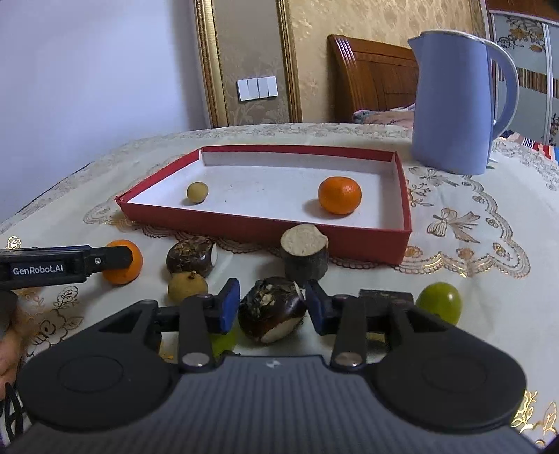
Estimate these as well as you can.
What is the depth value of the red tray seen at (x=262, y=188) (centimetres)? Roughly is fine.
It's about 33 cm away.
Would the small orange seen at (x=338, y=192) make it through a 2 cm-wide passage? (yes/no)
No.
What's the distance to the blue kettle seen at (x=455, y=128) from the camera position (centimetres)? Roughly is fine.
Maybe 31 cm.
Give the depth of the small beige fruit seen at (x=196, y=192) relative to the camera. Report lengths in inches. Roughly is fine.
12 in, roughly.
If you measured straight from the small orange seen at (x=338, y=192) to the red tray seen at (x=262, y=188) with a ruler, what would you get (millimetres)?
Estimated: 116 mm.
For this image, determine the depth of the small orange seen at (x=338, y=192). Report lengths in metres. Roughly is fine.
The depth is 0.25 m.
